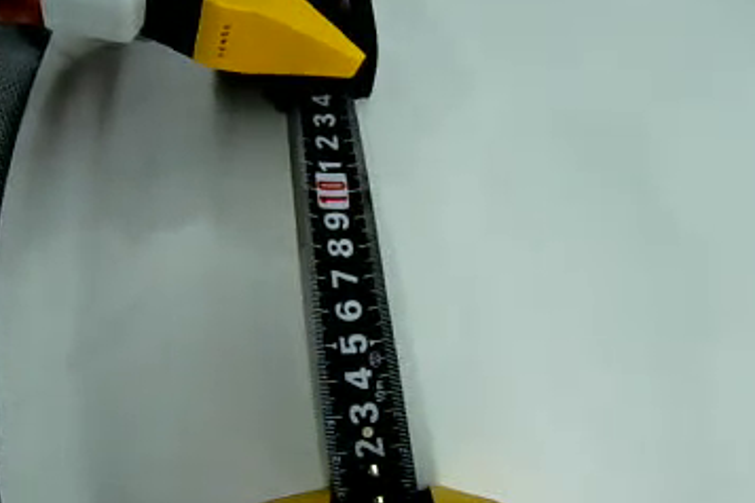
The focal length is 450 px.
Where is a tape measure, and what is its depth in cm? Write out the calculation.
Location: (360, 396)
Edge pixels: (309, 316), (387, 304)
Size in the image = sqrt((387 - 309)^2 + (316 - 304)^2) = 79 px
Actual size ≈ 2.1 cm
Distance = focal length * actual size / size in the image = 450 * 2.1 / 79 = 12.0 cm
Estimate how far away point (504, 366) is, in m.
0.133
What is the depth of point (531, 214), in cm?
14.7
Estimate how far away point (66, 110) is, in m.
0.175
